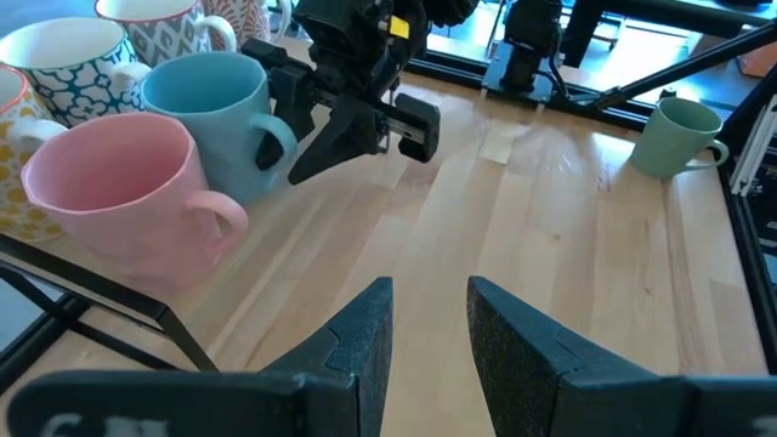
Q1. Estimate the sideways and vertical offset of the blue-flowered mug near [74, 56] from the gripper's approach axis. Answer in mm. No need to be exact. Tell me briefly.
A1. You'd move 241 mm left and 73 mm up.

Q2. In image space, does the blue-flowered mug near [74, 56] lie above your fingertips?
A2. Yes.

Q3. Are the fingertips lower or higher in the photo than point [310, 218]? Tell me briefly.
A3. The fingertips are lower in the photo.

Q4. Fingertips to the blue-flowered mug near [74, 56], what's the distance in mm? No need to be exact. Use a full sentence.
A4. From the end effector fingertips to the blue-flowered mug near [74, 56] it is 327 mm.

